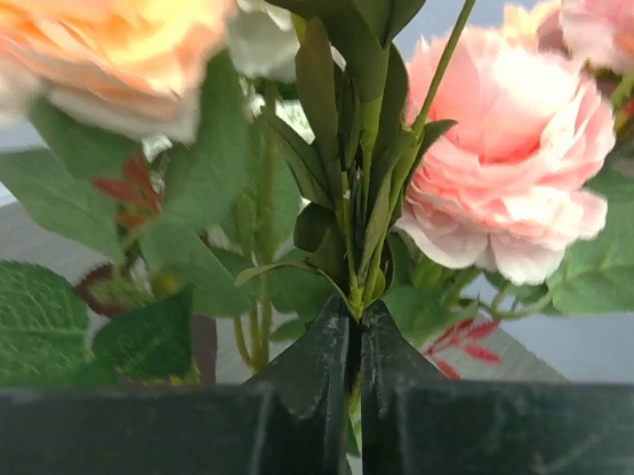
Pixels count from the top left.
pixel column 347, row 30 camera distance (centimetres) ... 9.5
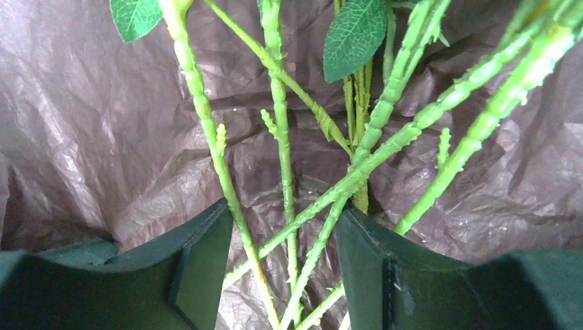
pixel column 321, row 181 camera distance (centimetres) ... 13.8
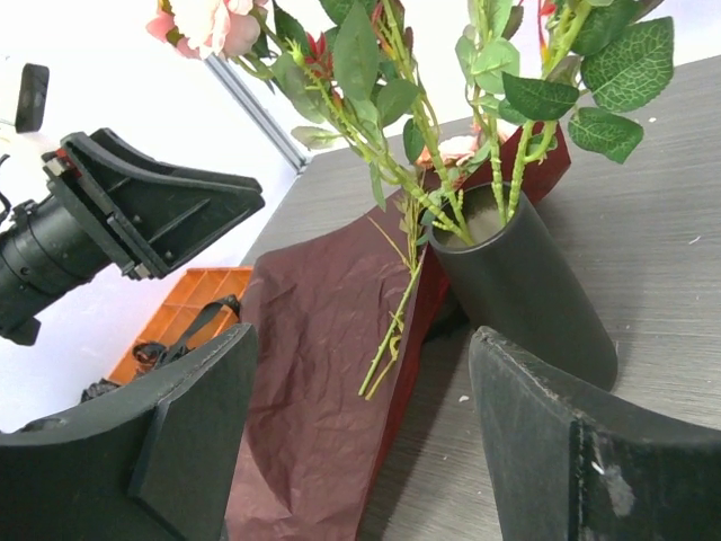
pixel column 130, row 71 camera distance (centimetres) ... 91.8
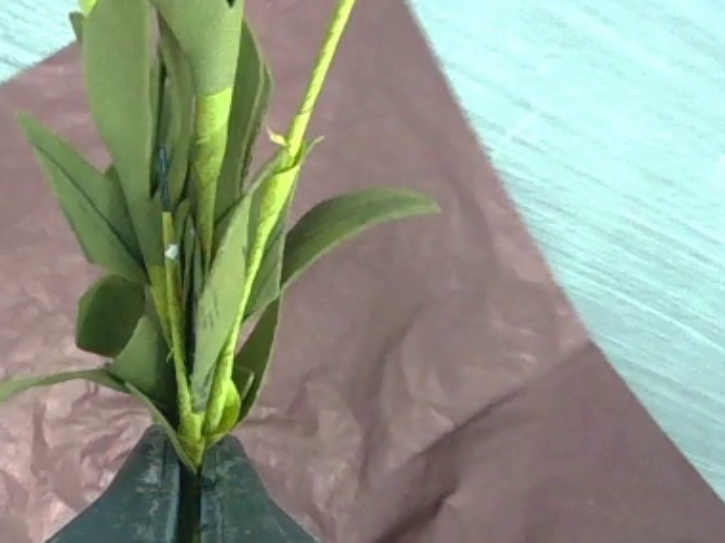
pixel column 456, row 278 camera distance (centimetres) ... 44.9
